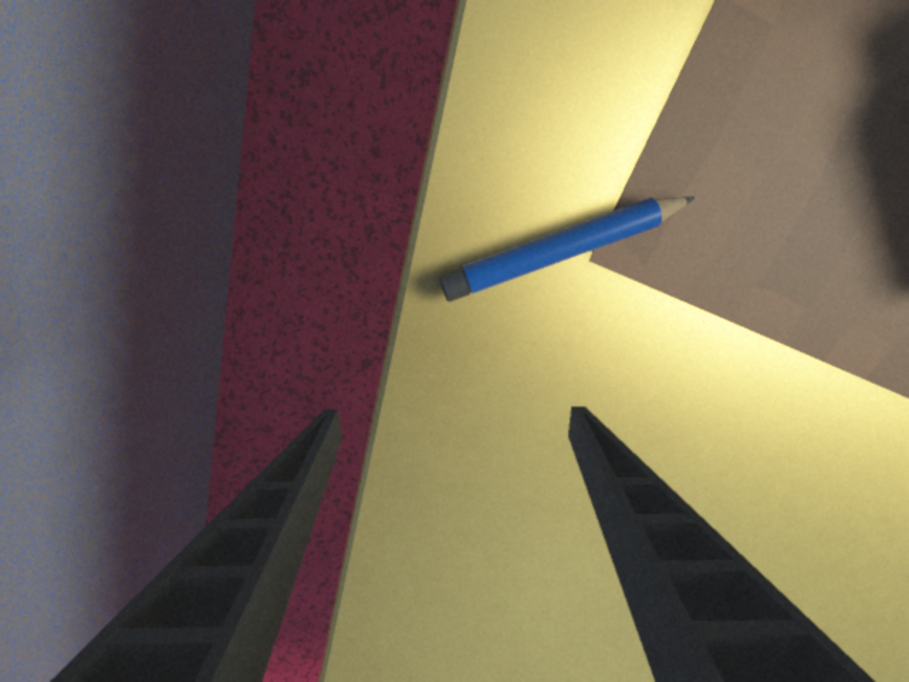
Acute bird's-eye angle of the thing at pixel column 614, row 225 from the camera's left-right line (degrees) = 19
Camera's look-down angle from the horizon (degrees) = 71
